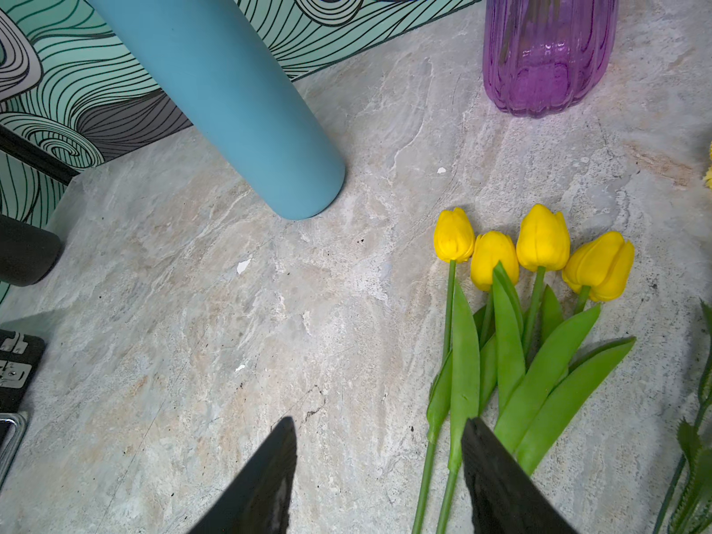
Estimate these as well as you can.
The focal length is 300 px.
Q: in the gripper's frame, how should the end effector translate to align with the purple vase at 547,39 (centimetres)? Answer in JSON. Count right and up as positive.
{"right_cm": 13.5, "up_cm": 13.1}
What direction, left or right, puts the gripper in line with the fuzzy green stem at 455,471? Answer in JSON.
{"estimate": "right"}
tell me up or down in the wrist image to point at the fuzzy green stem at 455,471
Answer in JSON.
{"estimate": "down"}
